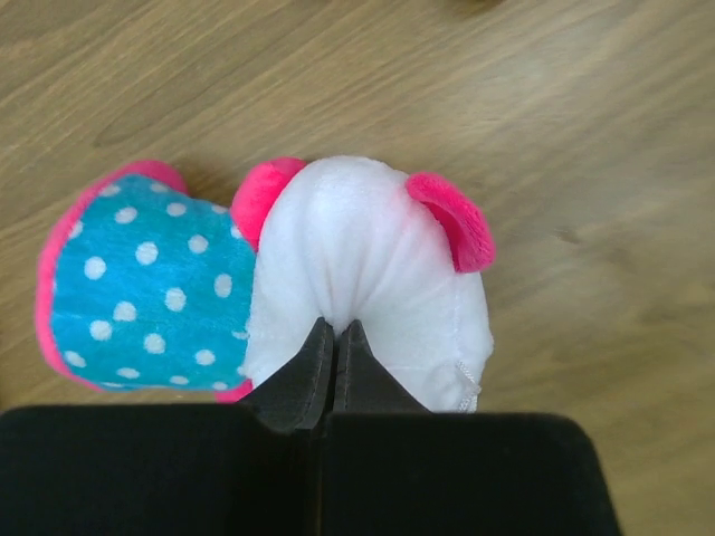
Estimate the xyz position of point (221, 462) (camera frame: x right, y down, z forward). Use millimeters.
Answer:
(-11, 15, 34)

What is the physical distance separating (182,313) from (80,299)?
0.037 m

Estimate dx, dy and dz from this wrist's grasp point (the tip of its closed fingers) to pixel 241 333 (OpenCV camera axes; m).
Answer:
(-0.040, 0.005, 0.023)

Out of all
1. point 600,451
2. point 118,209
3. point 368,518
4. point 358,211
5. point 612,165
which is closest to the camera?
point 368,518

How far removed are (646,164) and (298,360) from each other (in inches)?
7.43

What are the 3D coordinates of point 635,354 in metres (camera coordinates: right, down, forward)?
(0.138, 0.041, 0.218)

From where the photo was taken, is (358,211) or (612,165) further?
(612,165)

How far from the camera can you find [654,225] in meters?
0.205

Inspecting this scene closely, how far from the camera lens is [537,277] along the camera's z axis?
216 mm

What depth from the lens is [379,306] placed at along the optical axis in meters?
0.141

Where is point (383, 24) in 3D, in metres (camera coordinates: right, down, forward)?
(0.011, -0.115, 0.200)

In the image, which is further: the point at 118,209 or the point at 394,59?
the point at 394,59

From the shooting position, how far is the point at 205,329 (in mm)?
169

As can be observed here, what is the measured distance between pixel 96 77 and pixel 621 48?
0.827 feet

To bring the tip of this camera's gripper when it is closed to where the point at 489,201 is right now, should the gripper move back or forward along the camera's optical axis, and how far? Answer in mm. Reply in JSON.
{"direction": "forward", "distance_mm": 62}

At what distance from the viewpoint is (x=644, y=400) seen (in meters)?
0.222

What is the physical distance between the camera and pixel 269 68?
0.210 meters

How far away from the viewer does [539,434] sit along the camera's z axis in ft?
0.105

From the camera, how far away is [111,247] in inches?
6.40

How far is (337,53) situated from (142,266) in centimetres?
13.1

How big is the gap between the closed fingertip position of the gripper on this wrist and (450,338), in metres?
0.039

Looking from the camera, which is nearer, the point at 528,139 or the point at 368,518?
the point at 368,518

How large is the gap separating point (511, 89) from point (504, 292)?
0.314 feet

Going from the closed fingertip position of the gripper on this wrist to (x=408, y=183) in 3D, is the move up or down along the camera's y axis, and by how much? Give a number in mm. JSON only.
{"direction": "up", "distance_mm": 48}

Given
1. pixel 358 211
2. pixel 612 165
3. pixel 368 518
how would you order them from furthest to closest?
pixel 612 165 → pixel 358 211 → pixel 368 518

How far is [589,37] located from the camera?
192 mm
